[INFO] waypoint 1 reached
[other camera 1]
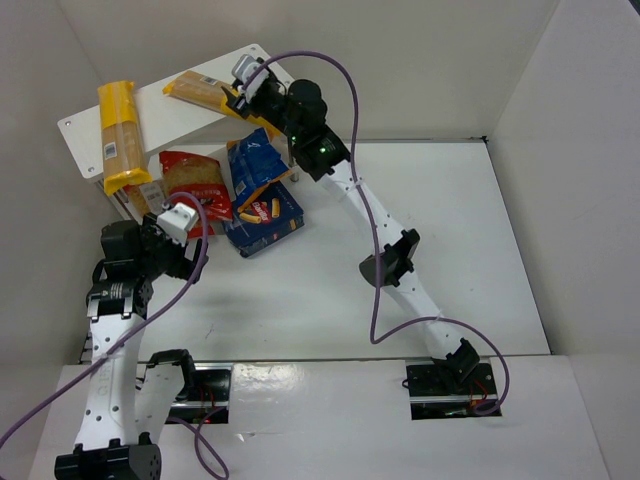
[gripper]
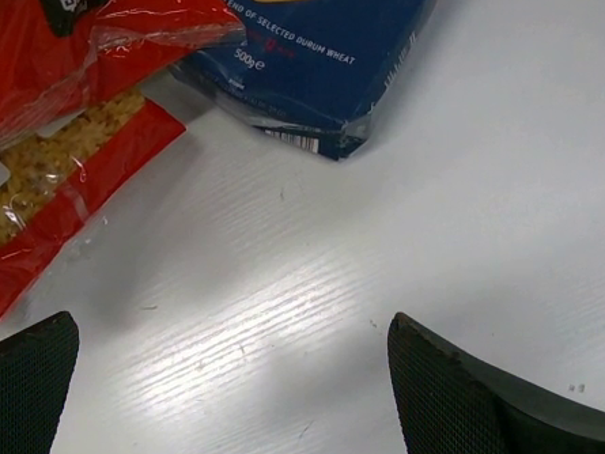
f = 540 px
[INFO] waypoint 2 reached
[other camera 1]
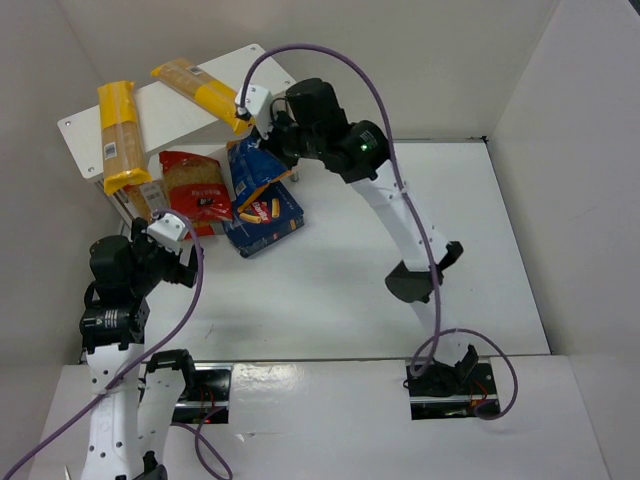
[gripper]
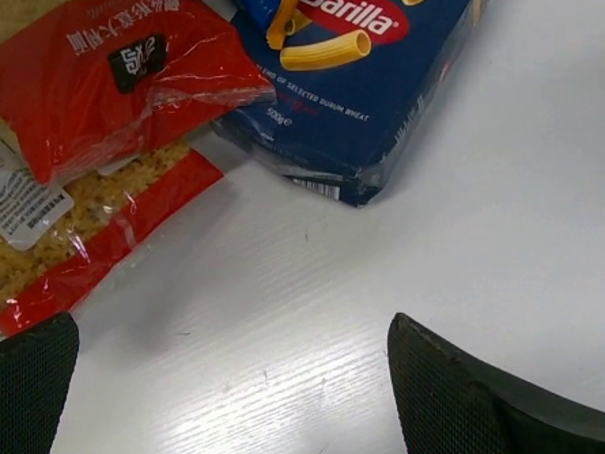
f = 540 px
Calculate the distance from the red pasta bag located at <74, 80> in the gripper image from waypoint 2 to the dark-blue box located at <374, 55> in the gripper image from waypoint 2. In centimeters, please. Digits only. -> 19.0
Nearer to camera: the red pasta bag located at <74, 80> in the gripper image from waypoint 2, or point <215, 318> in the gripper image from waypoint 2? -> red pasta bag located at <74, 80> in the gripper image from waypoint 2
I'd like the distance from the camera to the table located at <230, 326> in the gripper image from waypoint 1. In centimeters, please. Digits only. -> 34.2
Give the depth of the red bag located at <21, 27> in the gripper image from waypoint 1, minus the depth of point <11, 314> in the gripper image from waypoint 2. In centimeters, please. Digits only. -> -6.1
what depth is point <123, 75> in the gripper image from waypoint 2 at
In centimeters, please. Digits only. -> 29.8
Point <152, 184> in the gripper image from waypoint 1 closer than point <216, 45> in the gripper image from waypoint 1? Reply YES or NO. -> NO
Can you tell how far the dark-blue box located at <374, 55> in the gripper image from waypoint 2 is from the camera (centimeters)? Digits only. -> 36.2
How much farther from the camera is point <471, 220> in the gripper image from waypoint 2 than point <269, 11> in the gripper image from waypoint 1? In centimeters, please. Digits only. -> 7.7
